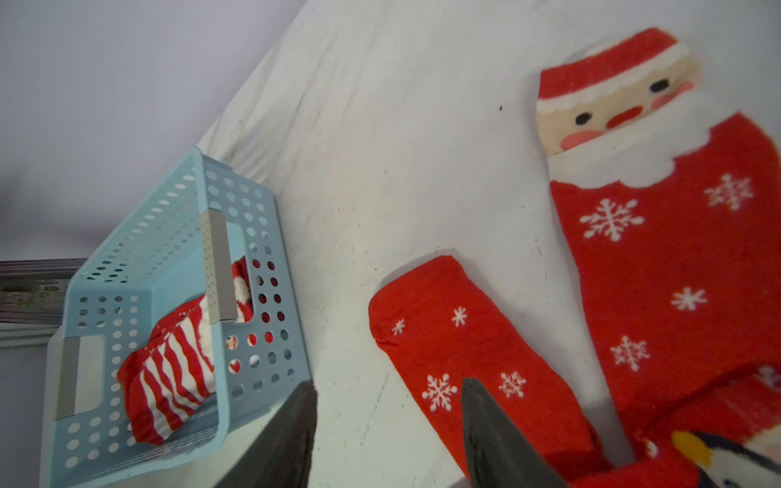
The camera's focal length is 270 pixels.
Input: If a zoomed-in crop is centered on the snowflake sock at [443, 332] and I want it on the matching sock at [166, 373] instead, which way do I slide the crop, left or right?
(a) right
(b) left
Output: b
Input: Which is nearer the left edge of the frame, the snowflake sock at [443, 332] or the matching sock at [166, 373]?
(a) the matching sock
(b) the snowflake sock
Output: a
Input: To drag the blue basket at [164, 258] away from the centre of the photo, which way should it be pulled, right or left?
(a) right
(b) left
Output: b
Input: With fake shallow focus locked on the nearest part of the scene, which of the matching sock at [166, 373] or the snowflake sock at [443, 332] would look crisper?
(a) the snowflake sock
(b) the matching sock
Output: a
